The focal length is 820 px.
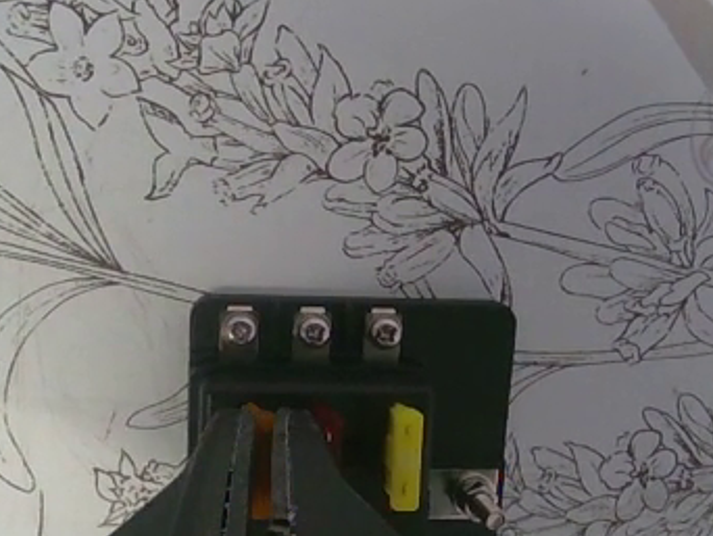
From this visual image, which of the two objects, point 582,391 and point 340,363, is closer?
point 340,363

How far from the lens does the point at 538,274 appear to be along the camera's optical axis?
0.188 meters

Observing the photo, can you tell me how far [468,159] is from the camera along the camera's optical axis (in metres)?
0.181

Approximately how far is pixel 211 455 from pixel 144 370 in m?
0.063

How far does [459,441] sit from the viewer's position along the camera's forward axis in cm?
18.0

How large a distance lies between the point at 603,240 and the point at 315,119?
0.231 feet

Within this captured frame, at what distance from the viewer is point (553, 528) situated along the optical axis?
0.195m

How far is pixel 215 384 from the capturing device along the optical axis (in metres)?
0.158

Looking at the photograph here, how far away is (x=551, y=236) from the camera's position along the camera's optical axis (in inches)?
7.38

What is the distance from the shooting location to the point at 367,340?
0.172 metres

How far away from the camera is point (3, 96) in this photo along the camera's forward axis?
15.8 cm

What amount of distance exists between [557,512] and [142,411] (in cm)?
10.0

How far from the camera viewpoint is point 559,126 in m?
0.185

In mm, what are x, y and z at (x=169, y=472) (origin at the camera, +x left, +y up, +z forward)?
(41, -45, 173)

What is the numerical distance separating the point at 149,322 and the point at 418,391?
5.7 cm

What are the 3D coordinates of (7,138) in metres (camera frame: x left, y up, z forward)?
(0.070, 0.026, 0.159)

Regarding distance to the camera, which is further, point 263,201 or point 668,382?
point 668,382

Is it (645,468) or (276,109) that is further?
(645,468)

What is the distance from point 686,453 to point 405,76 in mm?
112

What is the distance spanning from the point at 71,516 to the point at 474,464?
89mm

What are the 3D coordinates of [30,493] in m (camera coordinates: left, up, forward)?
(0.070, -0.048, 0.166)
